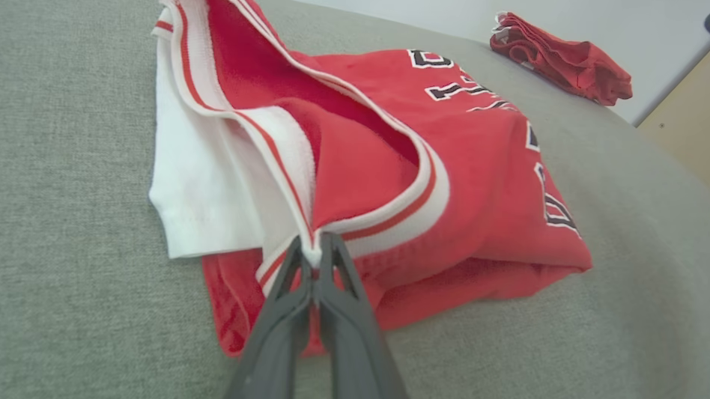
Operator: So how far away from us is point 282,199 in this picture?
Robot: I'd say 0.127 metres.
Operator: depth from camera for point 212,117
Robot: The depth is 0.153 metres.
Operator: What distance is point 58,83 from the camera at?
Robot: That's 0.161 metres.
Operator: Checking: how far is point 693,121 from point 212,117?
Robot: Roughly 1.481 metres.
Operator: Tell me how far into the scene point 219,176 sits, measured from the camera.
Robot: Roughly 0.144 metres.
